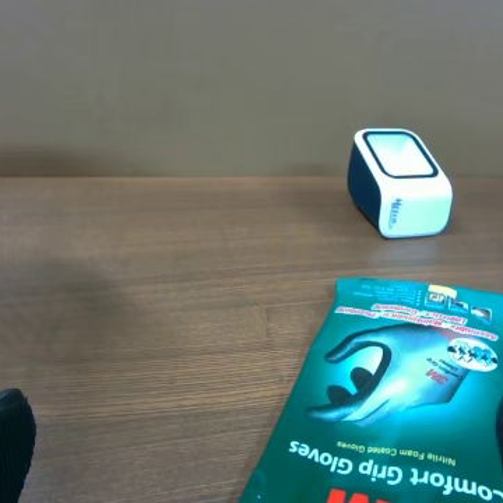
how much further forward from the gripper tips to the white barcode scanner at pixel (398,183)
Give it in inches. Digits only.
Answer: 15.4
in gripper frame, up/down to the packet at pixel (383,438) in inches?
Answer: 5.3 down
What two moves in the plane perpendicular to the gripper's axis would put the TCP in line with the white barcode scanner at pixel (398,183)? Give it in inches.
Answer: 5.4 right / 2.9 down
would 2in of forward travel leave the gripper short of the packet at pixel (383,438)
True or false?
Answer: True.
